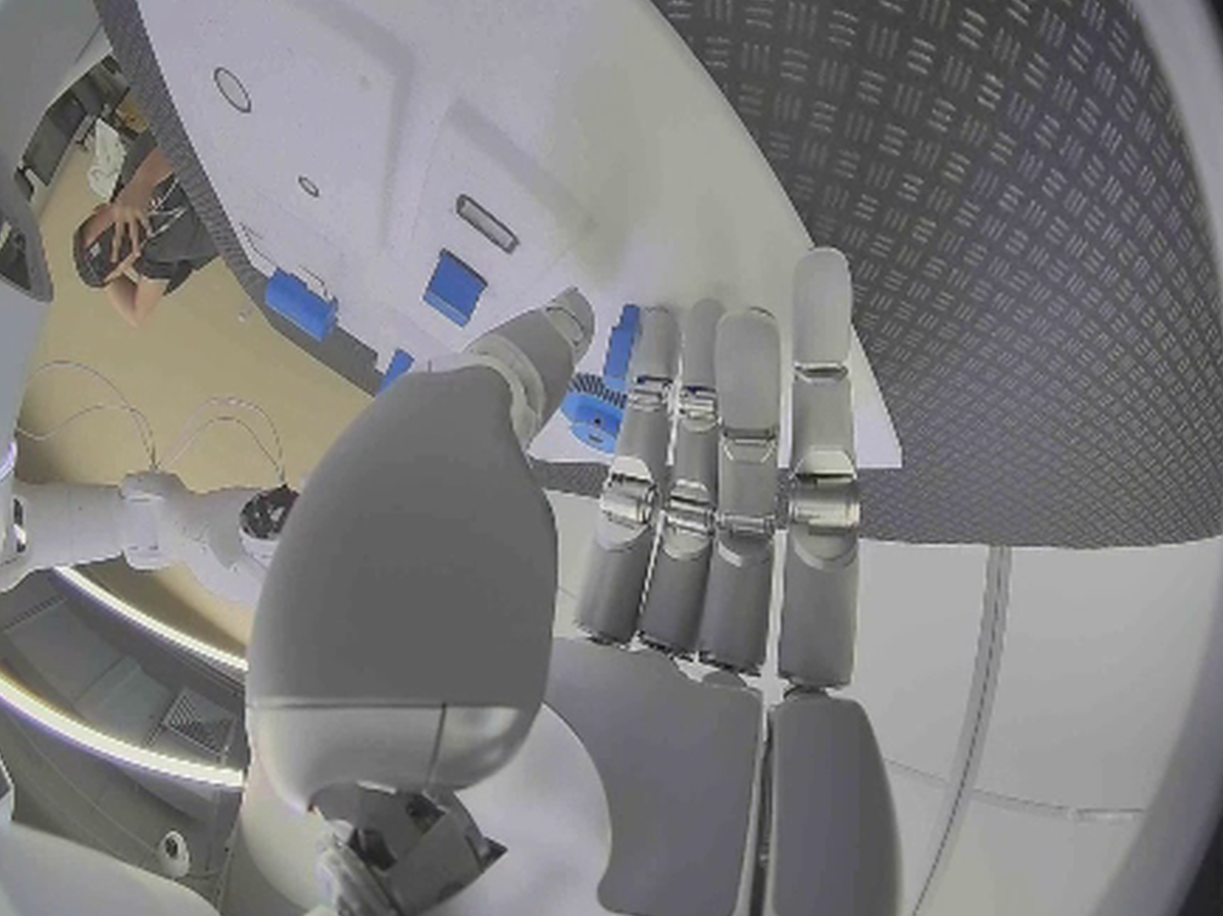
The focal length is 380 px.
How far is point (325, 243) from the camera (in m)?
0.189
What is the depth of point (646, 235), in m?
0.114
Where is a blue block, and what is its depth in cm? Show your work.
Pixel: (455, 291)
Edges: (432, 277), (478, 300)
Span in the image = sqrt((478 - 432)^2 + (300 - 277)^2) = 51 px
Actual span: about 2.0 cm
Distance = focal length * actual span / span in the image = 380 * 2.0 / 51 = 14.9 cm
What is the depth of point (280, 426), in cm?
120.8
